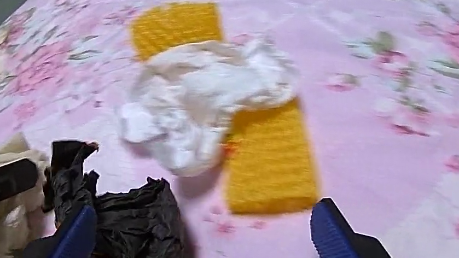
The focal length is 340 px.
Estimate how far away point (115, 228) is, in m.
0.130
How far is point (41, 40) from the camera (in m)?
0.359
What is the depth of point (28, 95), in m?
0.290
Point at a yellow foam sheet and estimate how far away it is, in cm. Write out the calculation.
Location: (272, 174)
Edges: (226, 169), (310, 152)
Span in the image = sqrt((310 - 226)^2 + (169 - 152)^2) = 86 px
Physical span: about 4.5 cm
Distance = focal length * physical span / span in the image = 340 * 4.5 / 86 = 17.8 cm
